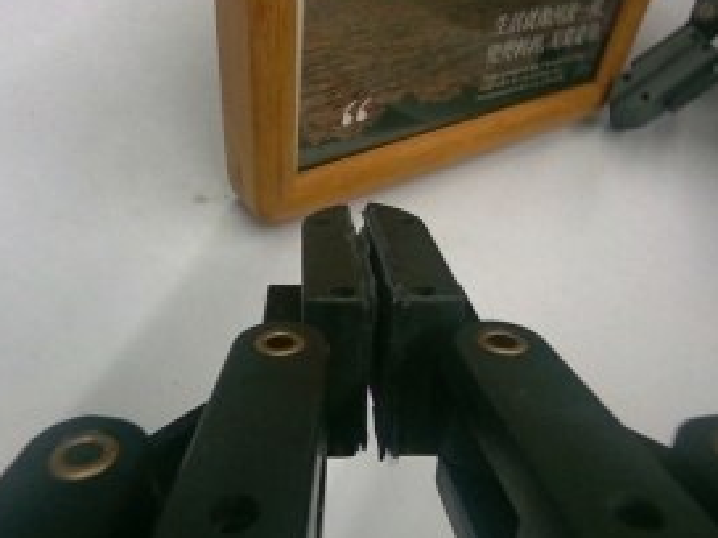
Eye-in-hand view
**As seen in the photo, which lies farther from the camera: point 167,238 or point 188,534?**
point 167,238

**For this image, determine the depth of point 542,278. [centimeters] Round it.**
21

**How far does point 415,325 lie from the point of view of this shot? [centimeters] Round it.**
8

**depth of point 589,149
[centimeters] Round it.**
26

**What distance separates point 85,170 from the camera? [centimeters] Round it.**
17

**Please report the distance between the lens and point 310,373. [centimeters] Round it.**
7

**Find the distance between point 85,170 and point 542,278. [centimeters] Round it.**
16

